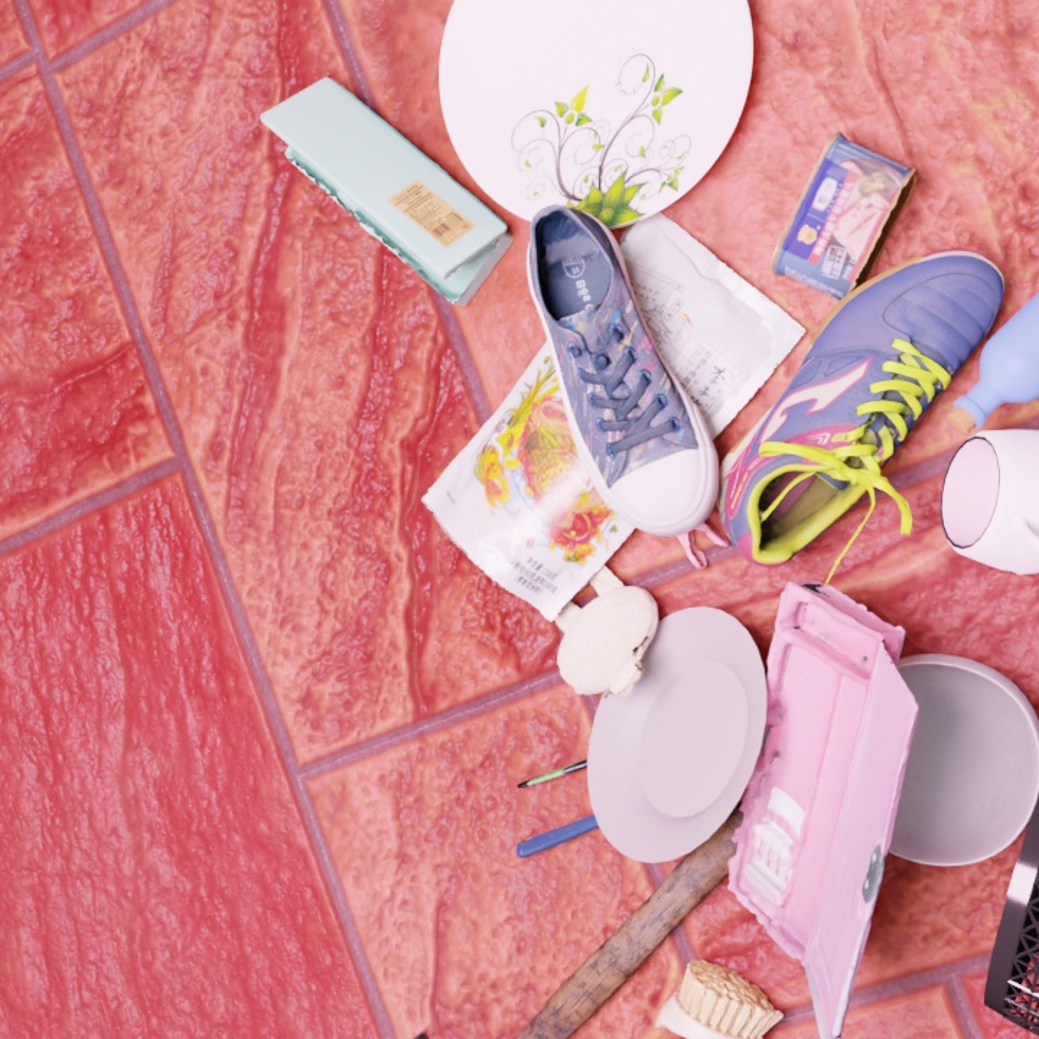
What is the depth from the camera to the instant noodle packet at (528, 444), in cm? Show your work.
Edge pixels: (728, 266), (481, 571)
True size parallel to the image plane ≈ 27.3 cm
Size in the image = √((728 - 481)² + (571 - 266)²) = 392 px
Focal length ≈ 1320 px
Distance from the camera = focal length × true size / size in the image = 1320 × 27.3 / 392 = 91.9 cm
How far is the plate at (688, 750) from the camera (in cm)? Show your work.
Edge pixels: (677, 612), (677, 859)
True size parallel to the image plane ≈ 16.6 cm
Size in the image = 859 - 612 = 247 px
Distance from the camera = focal length × true size / size in the image = 1320 × 16.6 / 247 = 88.7 cm
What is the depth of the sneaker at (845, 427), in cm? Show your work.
Edge pixels: (910, 262), (790, 558)
True size parallel to the image plane ≈ 20.3 cm
Size in the image = √((910 - 790)² + (558 - 262)²) = 319 px
Distance from the camera = focal length × true size / size in the image = 1320 × 20.3 / 319 = 84.0 cm
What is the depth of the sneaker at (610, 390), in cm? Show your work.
Edge pixels: (537, 213), (696, 530)
True size parallel to the image plane ≈ 23.1 cm
Size in the image = √((696 - 537)² + (530 - 213)²) = 355 px
Distance from the camera = focal length × true size / size in the image = 1320 × 23.1 / 355 = 85.9 cm
